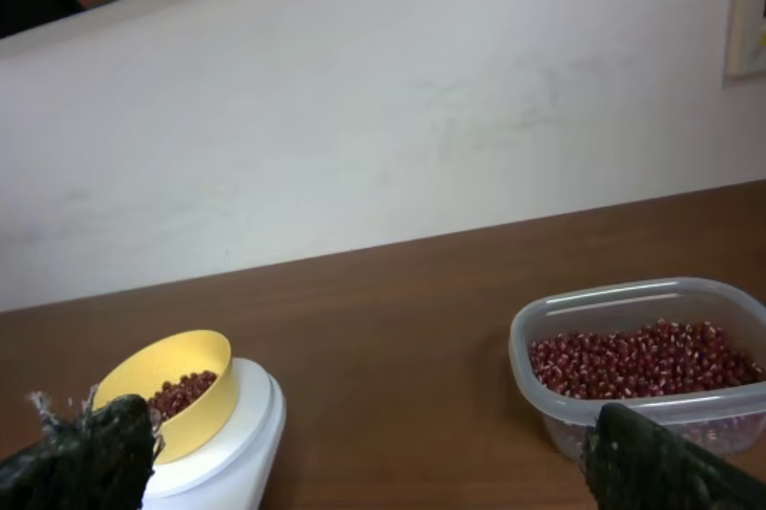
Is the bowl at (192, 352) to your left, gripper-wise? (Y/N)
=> Y
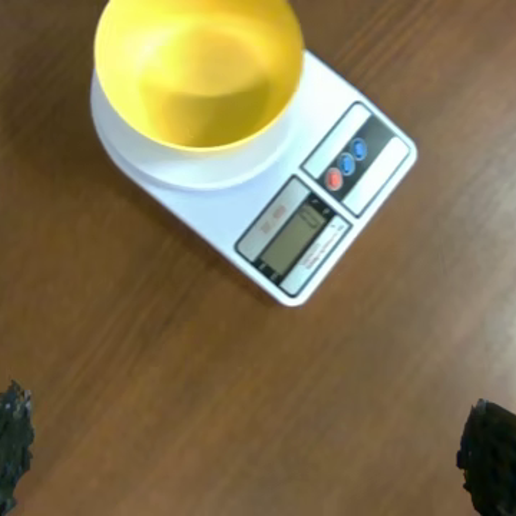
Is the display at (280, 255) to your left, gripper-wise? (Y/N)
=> N
